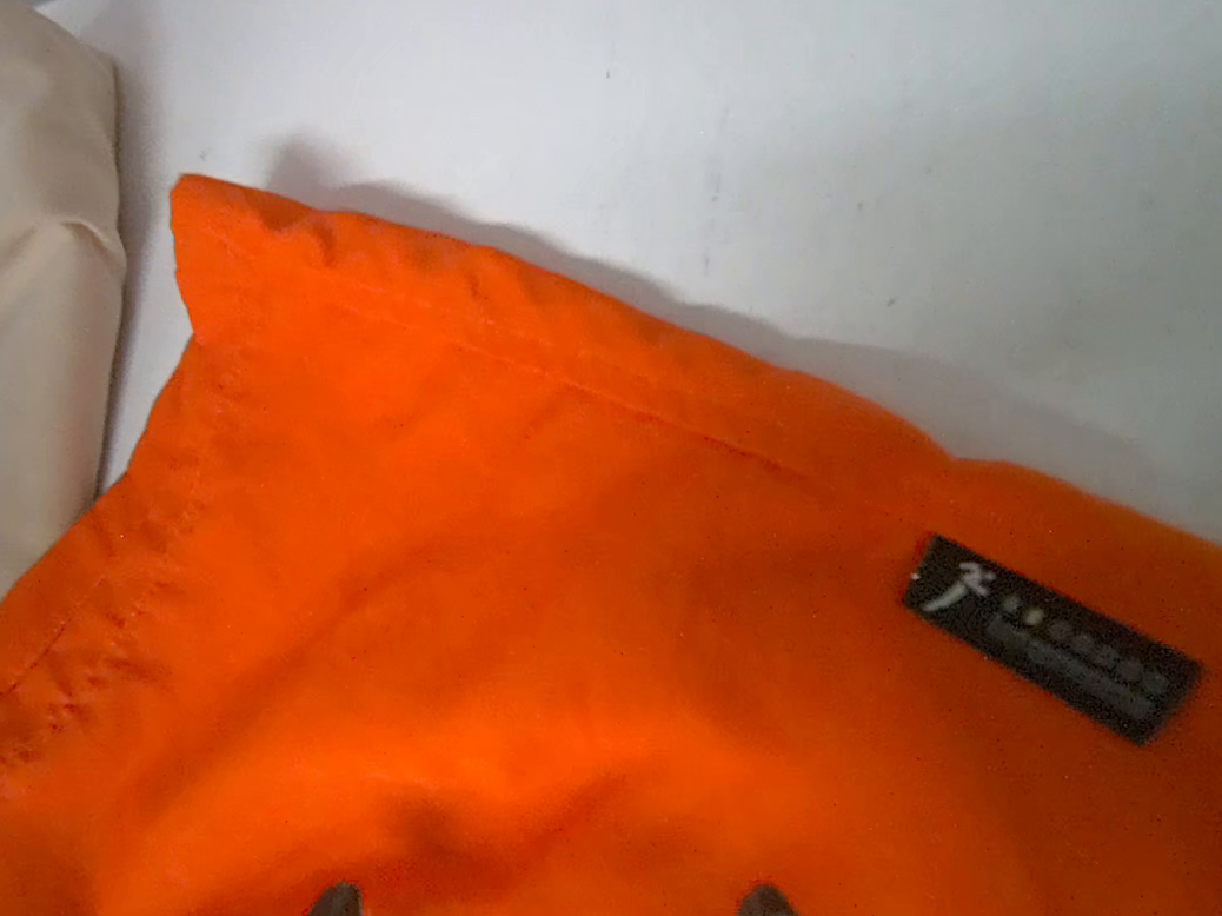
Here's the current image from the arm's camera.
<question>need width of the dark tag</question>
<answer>1.3 centimetres</answer>
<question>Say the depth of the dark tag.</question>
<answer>12.0 centimetres</answer>
